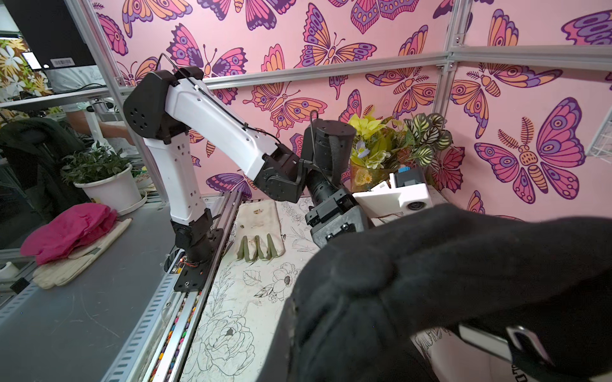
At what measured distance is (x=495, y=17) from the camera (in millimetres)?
509

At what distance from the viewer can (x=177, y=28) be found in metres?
0.609

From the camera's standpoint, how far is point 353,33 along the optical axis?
625 mm

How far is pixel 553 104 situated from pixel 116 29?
105.9 cm

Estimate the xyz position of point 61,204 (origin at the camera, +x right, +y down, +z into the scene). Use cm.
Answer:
(-160.2, 10.9, 143.6)

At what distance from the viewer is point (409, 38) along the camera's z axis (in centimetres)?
63.3

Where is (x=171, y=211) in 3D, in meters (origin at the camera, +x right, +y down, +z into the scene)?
(-0.288, 0.050, 0.481)

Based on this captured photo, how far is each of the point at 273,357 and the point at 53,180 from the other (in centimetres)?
200.8

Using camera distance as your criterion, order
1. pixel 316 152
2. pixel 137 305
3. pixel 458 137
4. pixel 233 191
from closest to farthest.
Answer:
pixel 316 152 < pixel 137 305 < pixel 458 137 < pixel 233 191

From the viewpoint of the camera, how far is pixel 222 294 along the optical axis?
1.657 feet

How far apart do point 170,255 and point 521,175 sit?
0.897 m

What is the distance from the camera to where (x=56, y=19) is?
0.629 m

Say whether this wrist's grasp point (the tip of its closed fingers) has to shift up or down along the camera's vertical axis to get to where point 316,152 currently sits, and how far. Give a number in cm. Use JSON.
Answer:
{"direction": "up", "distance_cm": 9.7}

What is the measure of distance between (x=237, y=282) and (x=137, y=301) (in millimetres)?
234

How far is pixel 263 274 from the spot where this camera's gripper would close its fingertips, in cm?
48.0

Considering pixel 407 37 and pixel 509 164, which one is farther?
pixel 407 37

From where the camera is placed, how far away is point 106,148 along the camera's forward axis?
30.39 inches

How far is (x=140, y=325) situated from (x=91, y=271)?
28.5cm

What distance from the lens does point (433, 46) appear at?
2.108ft

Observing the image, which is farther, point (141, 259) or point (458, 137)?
point (458, 137)

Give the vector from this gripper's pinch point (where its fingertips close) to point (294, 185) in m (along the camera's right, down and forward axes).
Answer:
(-0.010, -0.053, 0.235)

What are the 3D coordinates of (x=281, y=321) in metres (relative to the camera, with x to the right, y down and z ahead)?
(-0.007, 0.045, 0.078)

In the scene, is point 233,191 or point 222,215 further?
point 233,191

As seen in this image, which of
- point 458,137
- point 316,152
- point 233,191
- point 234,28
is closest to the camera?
point 316,152

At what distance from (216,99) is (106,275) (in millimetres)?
579

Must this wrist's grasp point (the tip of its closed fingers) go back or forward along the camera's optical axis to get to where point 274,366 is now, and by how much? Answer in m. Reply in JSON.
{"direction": "back", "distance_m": 0.035}

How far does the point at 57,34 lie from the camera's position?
64.5cm
